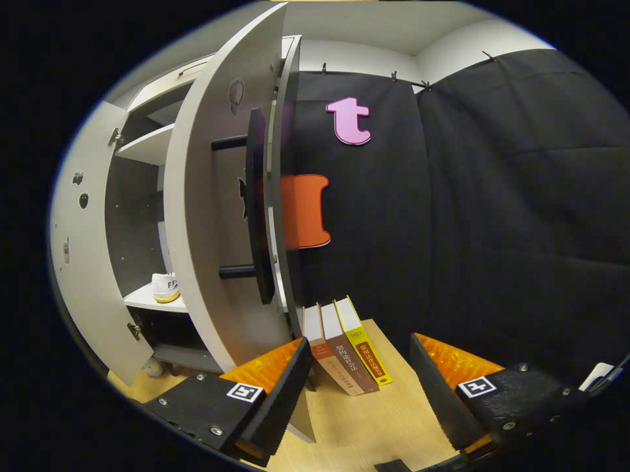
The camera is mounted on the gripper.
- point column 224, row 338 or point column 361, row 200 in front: point column 224, row 338
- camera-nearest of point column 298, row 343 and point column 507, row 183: point column 298, row 343
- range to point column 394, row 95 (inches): 32.1
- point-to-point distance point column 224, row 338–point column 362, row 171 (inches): 33.4
